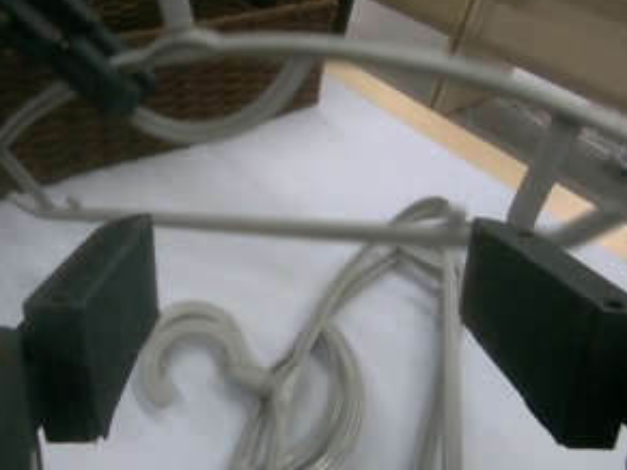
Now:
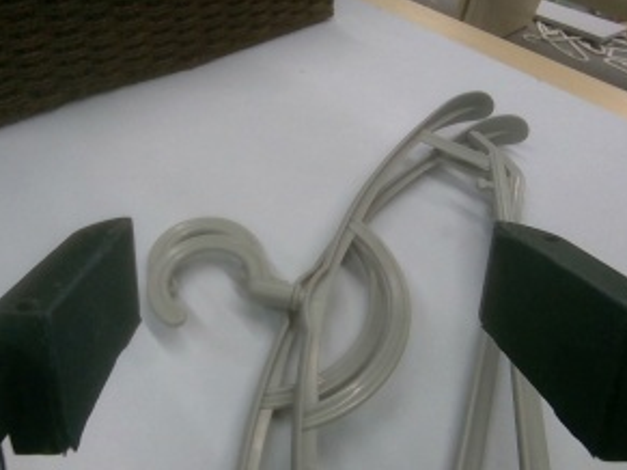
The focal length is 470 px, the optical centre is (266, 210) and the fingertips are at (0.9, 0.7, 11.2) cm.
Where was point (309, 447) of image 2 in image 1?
out of view
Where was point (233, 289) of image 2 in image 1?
[215, 372]
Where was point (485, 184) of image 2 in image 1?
[437, 285]
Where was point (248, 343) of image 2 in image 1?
[225, 424]
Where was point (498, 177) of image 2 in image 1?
[449, 279]
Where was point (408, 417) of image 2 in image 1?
out of view
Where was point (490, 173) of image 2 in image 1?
[441, 274]
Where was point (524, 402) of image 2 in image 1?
out of view
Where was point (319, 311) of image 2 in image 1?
[288, 397]
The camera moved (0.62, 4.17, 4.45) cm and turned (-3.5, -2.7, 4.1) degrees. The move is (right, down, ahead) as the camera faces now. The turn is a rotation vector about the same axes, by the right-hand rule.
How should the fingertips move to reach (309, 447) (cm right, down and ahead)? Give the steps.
Match in image 1: out of view, so can't triangulate
Estimated depth ≈ 20.3 cm
Right of the camera = (x − centre x) × depth ÷ focal length = (309 − 266) × 20.3 ÷ 470 = 1.9 cm
Down from the camera = (y − centre y) × depth ÷ focal length = (447 − 210) × 20.3 ÷ 470 = 10.2 cm
From the fingertips = (right, down, depth) − fingertips = (1.9, 10.2, 20.3) − (0.9, 0.7, 11.2) = (1.0, 9.5, 9.1) cm
Between the fingers? no
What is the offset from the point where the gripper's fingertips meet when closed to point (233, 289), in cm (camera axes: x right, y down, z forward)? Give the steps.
Match in image 1: (215, 372)
Lens distortion: small
With the camera's turn undone = (215, 372) rotated by (3.5, 2.7, -4.1) degrees = (248, 342)
Disparity in y = 342 − 289 = 53 px
Pixels from centre = 342 − 210 = 132 px
Depth = (focal length × move down − pixels from centre × move ahead) ÷ disparity = (470 × 4.17 − 132 × 4.45) ÷ 53 = (1959.9 − 587.4) ÷ 53 = 1372.5 ÷ 53 = 25.9 cm
Right of the camera = (x − centre x) × depth ÷ focal length = (233 − 266) × 25.9 ÷ 470 = -1.8 cm
Down from the camera = (y − centre y) × depth ÷ focal length = (289 − 210) × 25.9 ÷ 470 = 4.4 cm
From the fingertips = (right, down, depth) − fingertips = (-1.8, 4.4, 25.9) − (0.9, 0.7, 11.2) = (-2.7, 3.7, 14.7) cm
Between the fingers? no
